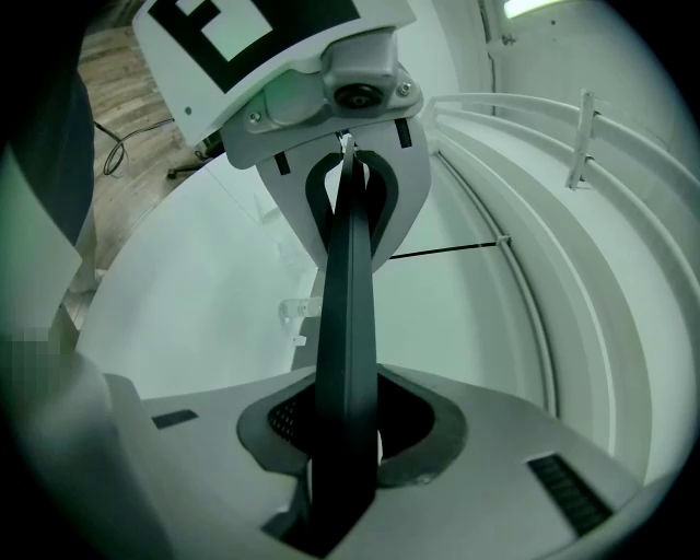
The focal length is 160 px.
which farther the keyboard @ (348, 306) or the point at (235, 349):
the point at (235, 349)
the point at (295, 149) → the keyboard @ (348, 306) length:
9.1 centimeters
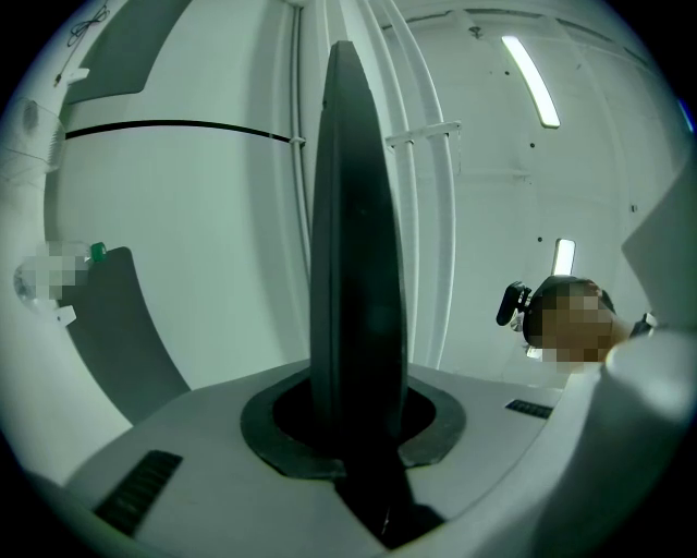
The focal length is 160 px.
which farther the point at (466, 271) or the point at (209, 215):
the point at (466, 271)
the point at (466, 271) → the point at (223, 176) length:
218.5 centimeters
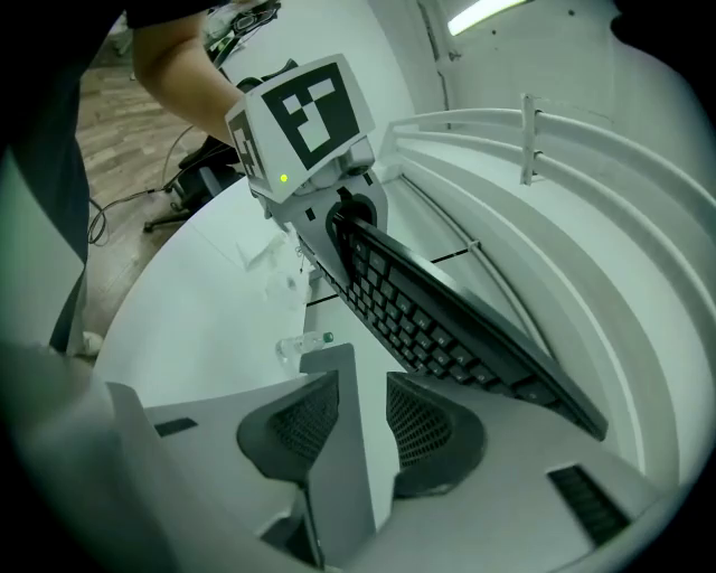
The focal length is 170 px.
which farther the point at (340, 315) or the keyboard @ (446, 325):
the point at (340, 315)
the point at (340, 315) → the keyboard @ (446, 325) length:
89.5 centimeters
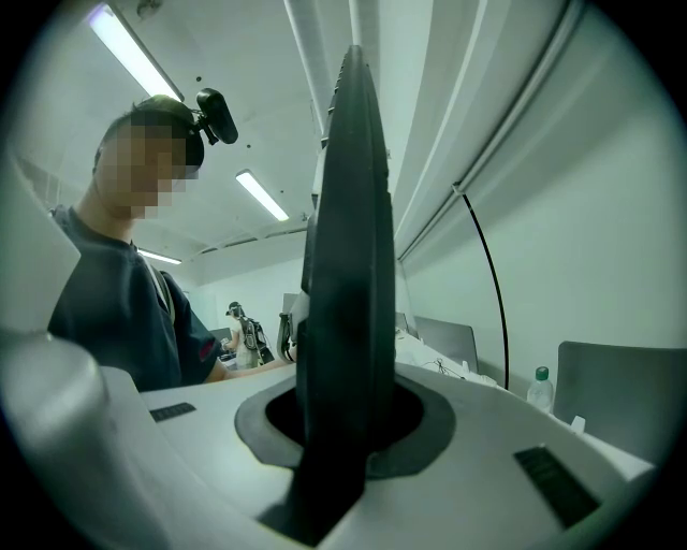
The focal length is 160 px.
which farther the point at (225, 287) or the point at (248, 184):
the point at (225, 287)
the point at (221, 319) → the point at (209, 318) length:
35.9 centimeters
